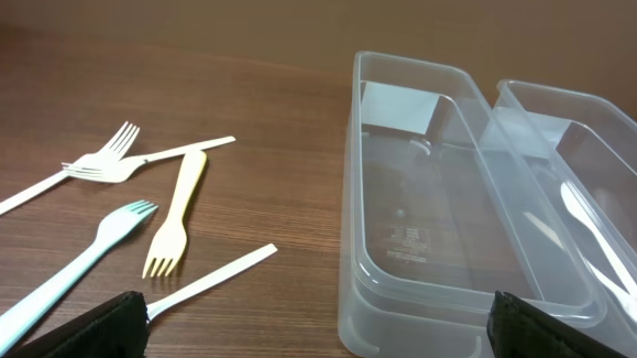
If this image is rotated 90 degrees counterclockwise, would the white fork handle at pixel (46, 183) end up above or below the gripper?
Below
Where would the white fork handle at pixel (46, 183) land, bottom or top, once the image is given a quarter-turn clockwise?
Top
